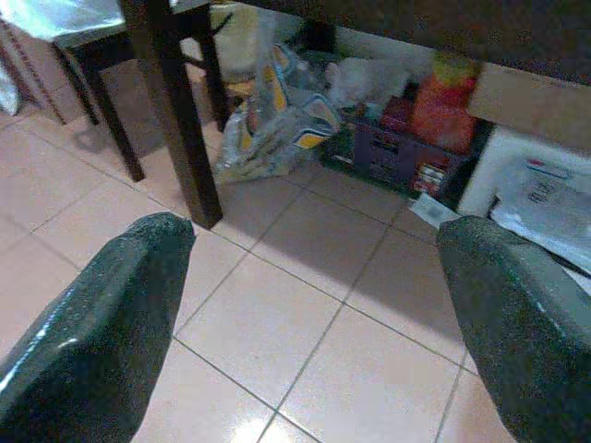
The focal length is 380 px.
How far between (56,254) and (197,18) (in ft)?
2.37

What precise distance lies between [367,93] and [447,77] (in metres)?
0.22

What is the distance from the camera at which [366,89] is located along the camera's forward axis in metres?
1.03

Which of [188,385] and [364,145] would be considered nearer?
[188,385]

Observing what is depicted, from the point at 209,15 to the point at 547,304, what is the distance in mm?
1143

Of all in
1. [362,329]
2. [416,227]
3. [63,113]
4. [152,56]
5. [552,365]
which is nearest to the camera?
[552,365]

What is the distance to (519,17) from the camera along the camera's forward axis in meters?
0.34

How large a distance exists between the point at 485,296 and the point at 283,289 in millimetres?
837

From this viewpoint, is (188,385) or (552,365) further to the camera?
(188,385)

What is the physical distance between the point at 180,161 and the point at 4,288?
1.800 feet

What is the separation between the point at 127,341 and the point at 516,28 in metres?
0.41

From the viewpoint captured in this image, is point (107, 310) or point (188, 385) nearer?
point (107, 310)

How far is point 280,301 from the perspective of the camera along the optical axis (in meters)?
0.88

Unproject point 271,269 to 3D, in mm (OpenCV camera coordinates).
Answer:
(-63, 131, 932)

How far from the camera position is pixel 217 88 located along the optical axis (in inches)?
46.41

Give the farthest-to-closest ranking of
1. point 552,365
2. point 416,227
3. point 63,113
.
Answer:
point 63,113 → point 416,227 → point 552,365

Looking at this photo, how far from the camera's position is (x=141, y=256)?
72 mm

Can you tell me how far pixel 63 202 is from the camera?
1092 mm

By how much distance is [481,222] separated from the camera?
0.286 feet

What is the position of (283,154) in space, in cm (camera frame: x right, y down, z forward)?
(-3.7, -17.5, 105.0)

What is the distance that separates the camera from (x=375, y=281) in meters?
0.91

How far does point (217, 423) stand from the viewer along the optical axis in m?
0.72

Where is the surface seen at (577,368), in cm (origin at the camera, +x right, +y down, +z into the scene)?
(4.3, 2.3, 5.7)
